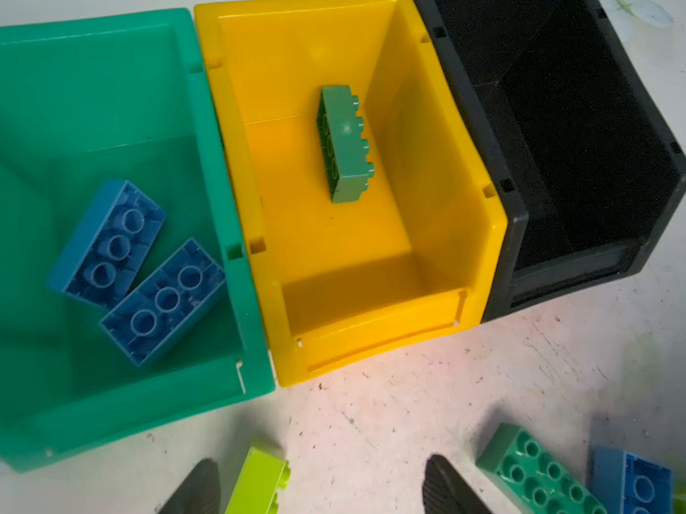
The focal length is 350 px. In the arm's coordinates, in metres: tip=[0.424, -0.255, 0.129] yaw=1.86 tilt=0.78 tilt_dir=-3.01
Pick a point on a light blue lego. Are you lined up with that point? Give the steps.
Light blue lego: at (92, 274)
Where the gripper would land if it went straight down: (286, 427)
Offset right in the image ≈ -0.105 m
Offset up in the image ≈ 0.075 m
Image right, in the arm's axes = (cos(yaw), sin(yaw)) = (cos(1.86), sin(1.86)) = (-0.285, 0.958)
Image up, in the arm's axes = (-sin(yaw), cos(yaw)) = (-0.958, -0.285)
Move = offset right · image right + offset up · image up = -0.105 · (-0.285, 0.958) + 0.075 · (-0.958, -0.285) = (-0.042, -0.122) m
New position = tip + move = (0.424, -0.255) + (-0.042, -0.122) = (0.382, -0.377) m
Distance to move = √((-0.042)² + (-0.122)²) = 0.129 m
Lined up (within 0.02 m)? 0.129 ≥ 0.02, so no
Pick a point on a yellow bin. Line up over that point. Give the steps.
Yellow bin: at (372, 272)
Where the gripper would land if it went straight down: (286, 427)
Offset right in the image ≈ 0.054 m
Offset up in the image ≈ 0.088 m
Image right, in the arm's axes = (cos(yaw), sin(yaw)) = (cos(1.86), sin(1.86)) = (-0.285, 0.958)
Image up, in the arm's axes = (-sin(yaw), cos(yaw)) = (-0.958, -0.285)
Move = offset right · image right + offset up · image up = 0.054 · (-0.285, 0.958) + 0.088 · (-0.958, -0.285) = (-0.100, 0.027) m
New position = tip + move = (0.424, -0.255) + (-0.100, 0.027) = (0.324, -0.228) m
Distance to move = √((-0.100)² + 0.027²) = 0.104 m
Lined up to begin with (within 0.02 m)? 0.104 ≥ 0.02, so no
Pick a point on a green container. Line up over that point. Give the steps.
Green container: at (51, 108)
Where the gripper would land if it went straight down: (286, 427)
Offset right in the image ≈ -0.132 m
Offset up in the image ≈ 0.157 m
Image right, in the arm's axes = (cos(yaw), sin(yaw)) = (cos(1.86), sin(1.86)) = (-0.285, 0.958)
Image up, in the arm's axes = (-sin(yaw), cos(yaw)) = (-0.958, -0.285)
Move = offset right · image right + offset up · image up = -0.132 · (-0.285, 0.958) + 0.157 · (-0.958, -0.285) = (-0.113, -0.171) m
New position = tip + move = (0.424, -0.255) + (-0.113, -0.171) = (0.311, -0.426) m
Distance to move = √((-0.113)² + (-0.171)²) = 0.205 m
Lined up to begin with (within 0.02 m)? 0.205 ≥ 0.02, so no
